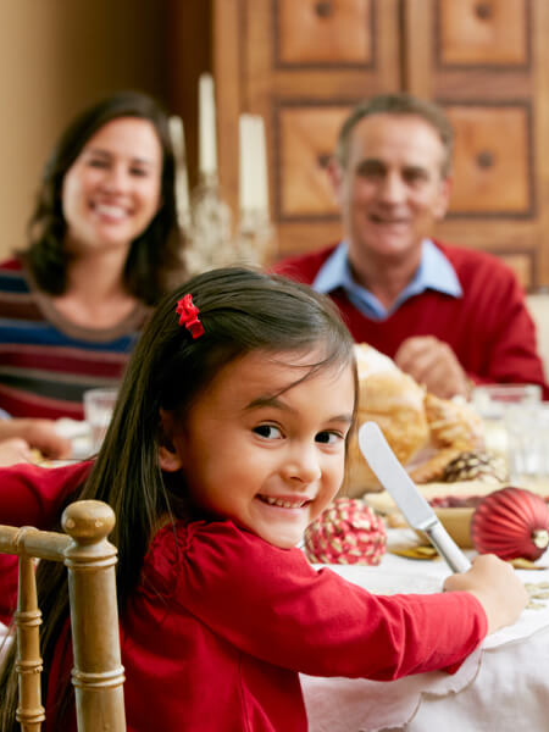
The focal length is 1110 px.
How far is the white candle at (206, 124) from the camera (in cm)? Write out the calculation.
Edge pixels: (208, 73), (207, 176)
Physical size ≈ 26.9 cm
Size in the image = sqrt((208 - 207)^2 + (176 - 73)^2) = 103 px
Depth = focal length * physical size / size in the image = 1110 * 26.9 / 103 = 289.9 cm
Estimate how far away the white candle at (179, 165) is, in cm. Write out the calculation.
Edge pixels: (175, 115), (185, 230)
Physical size ≈ 27.7 cm
Size in the image = sqrt((185 - 175)^2 + (230 - 115)^2) = 115 px
Depth = focal length * physical size / size in the image = 1110 * 27.7 / 115 = 267.4 cm
